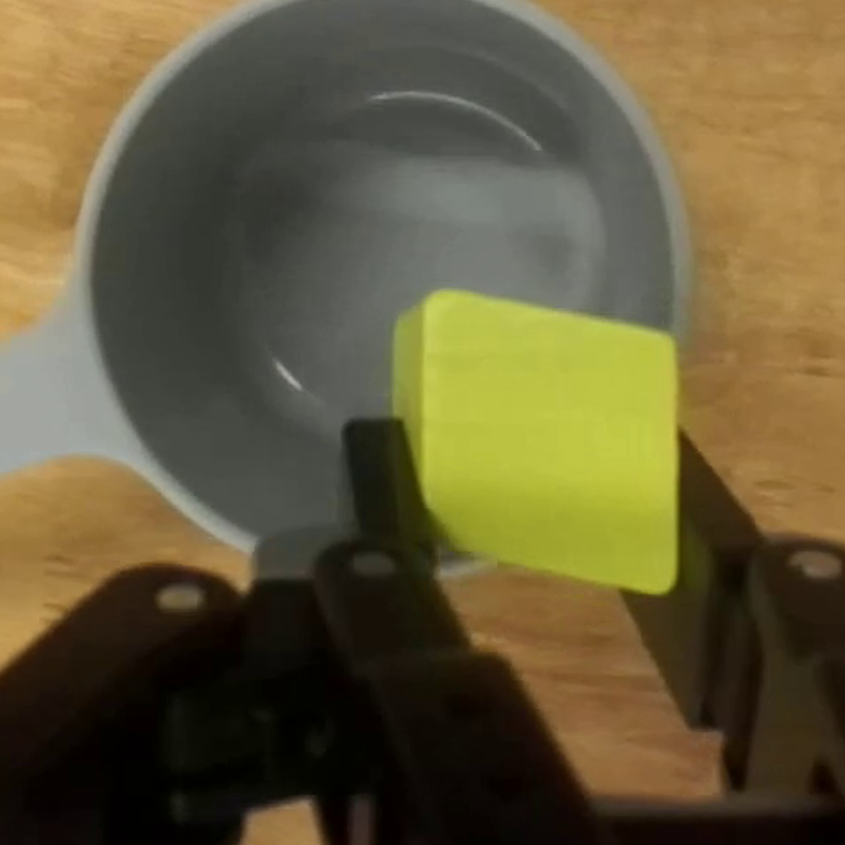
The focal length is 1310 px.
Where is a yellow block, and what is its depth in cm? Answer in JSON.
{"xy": [534, 389], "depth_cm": 15.7}
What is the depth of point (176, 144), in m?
0.204
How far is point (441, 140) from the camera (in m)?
0.234
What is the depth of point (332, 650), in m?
0.115
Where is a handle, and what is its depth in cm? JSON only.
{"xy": [9, 407], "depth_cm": 19.4}
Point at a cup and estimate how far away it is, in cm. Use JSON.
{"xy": [384, 147], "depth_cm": 23.6}
